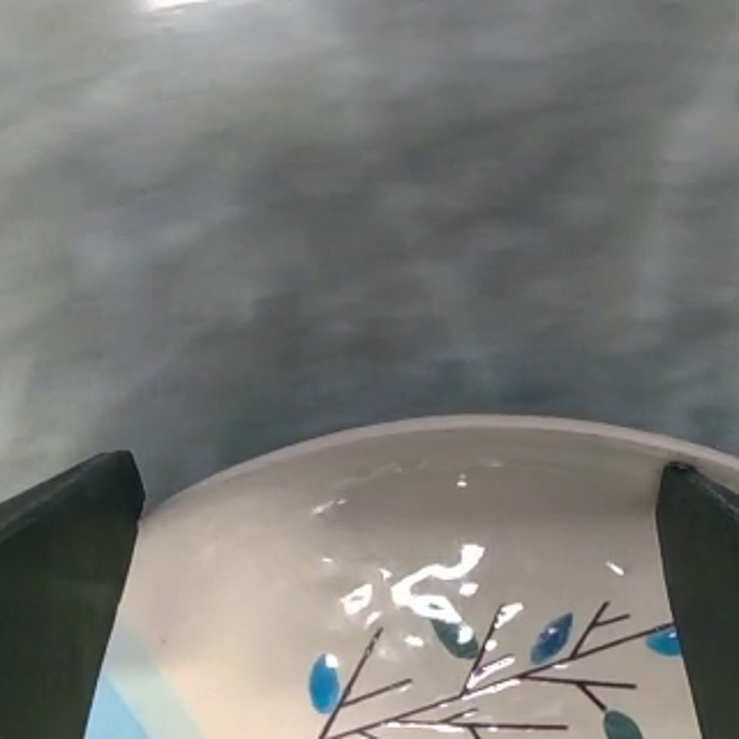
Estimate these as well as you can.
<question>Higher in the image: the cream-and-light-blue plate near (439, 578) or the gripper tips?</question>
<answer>The gripper tips are higher in the image.</answer>
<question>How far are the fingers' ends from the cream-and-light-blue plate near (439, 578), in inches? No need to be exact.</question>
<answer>Distance is 1 inch.</answer>
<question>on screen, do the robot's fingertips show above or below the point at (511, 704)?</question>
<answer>In the photo, the robot's fingertips are above the point at (511, 704).</answer>
